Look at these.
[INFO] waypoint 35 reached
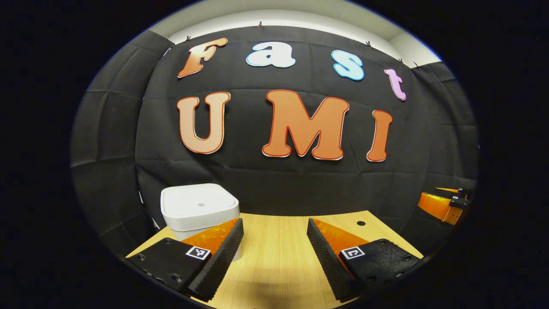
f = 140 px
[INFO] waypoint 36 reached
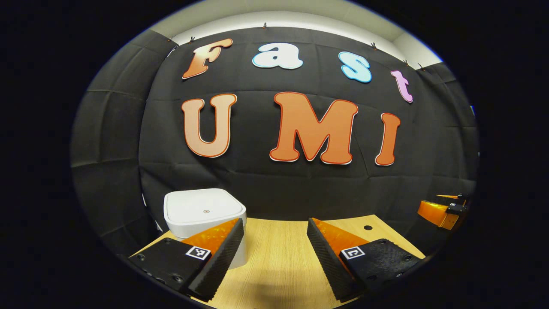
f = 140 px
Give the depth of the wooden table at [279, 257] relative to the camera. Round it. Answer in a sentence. Measured from the camera, the wooden table at [279, 257] is 15 in away.
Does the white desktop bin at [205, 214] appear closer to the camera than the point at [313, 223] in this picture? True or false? False.
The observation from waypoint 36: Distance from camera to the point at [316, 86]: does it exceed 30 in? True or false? False.
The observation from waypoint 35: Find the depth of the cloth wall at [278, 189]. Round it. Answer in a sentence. The cloth wall at [278, 189] has a depth from the camera of 24 in.
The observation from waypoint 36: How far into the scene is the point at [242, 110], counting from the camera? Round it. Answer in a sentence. The distance between the lens and the point at [242, 110] is 20 in.
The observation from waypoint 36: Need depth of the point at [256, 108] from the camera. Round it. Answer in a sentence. The point at [256, 108] lies at roughly 20 in from the camera.
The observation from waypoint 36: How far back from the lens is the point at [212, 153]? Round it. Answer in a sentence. The camera sees the point at [212, 153] at a depth of 22 in.
